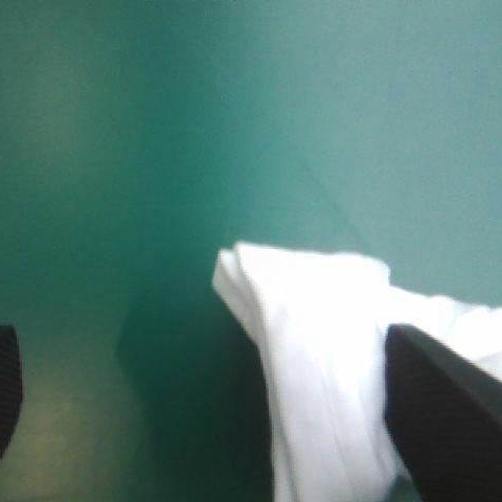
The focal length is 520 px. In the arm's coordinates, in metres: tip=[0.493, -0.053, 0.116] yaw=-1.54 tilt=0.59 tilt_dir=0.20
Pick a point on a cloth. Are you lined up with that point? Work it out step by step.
Cloth: pixel (316, 313)
Going straight down, the gripper lands at: (220, 355)
Offset right in the image ≈ 0.026 m
Offset up in the image ≈ 0.010 m
Image right, in the arm's axes = (cos(yaw), sin(yaw)) = (cos(-1.54), sin(-1.54)) = (0.031, -1.000)
Image up, in the arm's axes = (-sin(yaw), cos(yaw)) = (1.000, 0.031)
Move = offset right × image right + offset up × image up = 0.026 × (0.031, -1.000) + 0.010 × (1.000, 0.031) = (0.011, -0.026) m
Goal = tip + move = (0.493, -0.053) + (0.011, -0.026) = (0.504, -0.079) m
Distance to move = √(0.011² + (-0.026)²) = 0.028 m
Lined up (within 0.02 m)? 0.028 ≥ 0.02, so no
